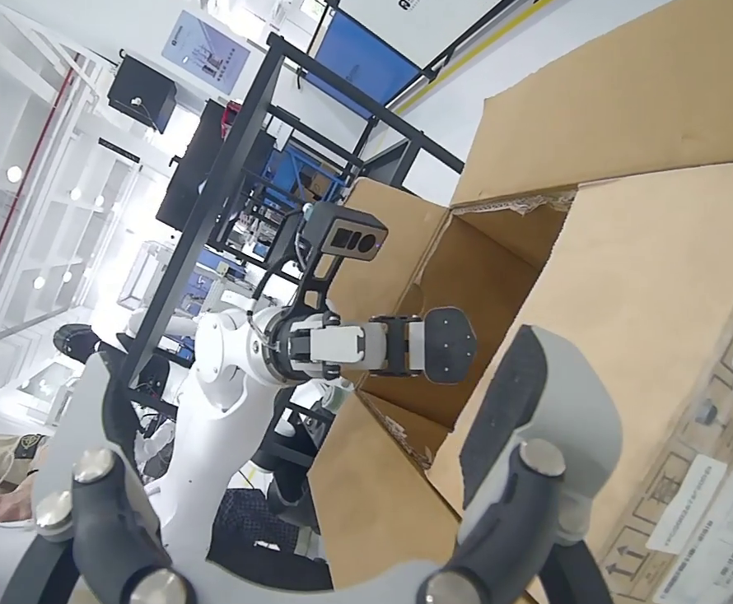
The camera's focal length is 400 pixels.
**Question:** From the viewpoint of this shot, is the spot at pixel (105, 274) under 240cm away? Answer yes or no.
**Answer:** No.

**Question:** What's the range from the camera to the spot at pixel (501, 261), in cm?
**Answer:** In this image, the depth of the spot at pixel (501, 261) is roughly 48.9cm.

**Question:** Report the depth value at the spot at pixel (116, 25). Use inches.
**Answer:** In this image, the depth of the spot at pixel (116, 25) is roughly 128.8in.

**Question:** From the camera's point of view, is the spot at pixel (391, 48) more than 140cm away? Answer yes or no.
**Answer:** Yes.

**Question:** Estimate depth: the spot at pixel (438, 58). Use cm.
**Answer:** Seen from the camera, the spot at pixel (438, 58) lies at a depth of 333.9cm.

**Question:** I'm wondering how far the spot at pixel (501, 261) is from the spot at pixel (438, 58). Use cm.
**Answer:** distance from the spot at pixel (438, 58) to the spot at pixel (501, 261) is roughly 348.3cm

